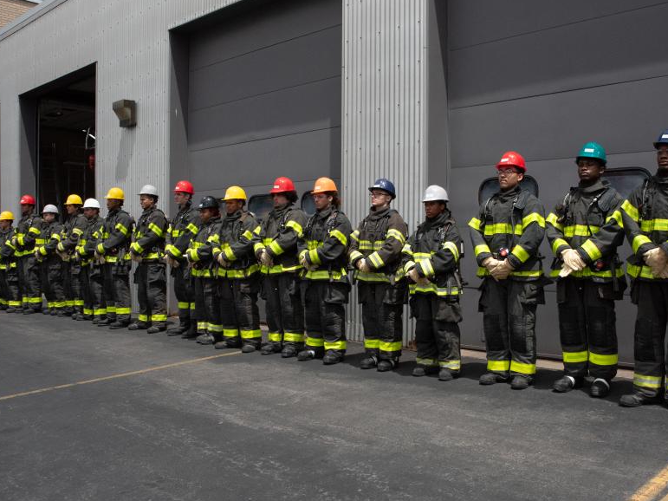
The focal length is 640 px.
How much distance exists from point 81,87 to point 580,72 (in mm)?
15946

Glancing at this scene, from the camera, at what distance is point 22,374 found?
293 inches

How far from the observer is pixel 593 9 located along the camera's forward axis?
7290 millimetres

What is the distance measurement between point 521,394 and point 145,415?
3.35 metres

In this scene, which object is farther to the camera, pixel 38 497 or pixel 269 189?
pixel 269 189

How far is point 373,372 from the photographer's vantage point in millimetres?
7169

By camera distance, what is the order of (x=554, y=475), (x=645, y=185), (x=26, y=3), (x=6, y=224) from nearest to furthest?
(x=554, y=475) < (x=645, y=185) < (x=6, y=224) < (x=26, y=3)

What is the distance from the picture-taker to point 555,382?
609cm

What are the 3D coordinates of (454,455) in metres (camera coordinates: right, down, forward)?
(0.81, 1.37, 4.24)

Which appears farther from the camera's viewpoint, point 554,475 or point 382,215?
point 382,215

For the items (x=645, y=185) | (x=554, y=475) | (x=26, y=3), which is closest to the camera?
(x=554, y=475)

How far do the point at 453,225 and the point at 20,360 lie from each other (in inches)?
225

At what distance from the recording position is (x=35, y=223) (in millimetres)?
13997

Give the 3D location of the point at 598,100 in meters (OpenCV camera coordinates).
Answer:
(3.06, -1.74, 7.24)

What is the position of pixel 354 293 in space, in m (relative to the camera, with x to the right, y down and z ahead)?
(0.32, 0.64, 9.50)

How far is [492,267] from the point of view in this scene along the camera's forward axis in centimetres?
615

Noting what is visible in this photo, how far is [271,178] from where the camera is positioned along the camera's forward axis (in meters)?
11.4

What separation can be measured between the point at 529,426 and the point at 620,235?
1.91 m

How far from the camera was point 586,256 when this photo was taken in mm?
5528

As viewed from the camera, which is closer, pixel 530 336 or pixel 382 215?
pixel 530 336

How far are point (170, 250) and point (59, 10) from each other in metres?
10.6

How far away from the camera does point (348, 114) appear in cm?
949

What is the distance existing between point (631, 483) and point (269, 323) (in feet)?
18.5
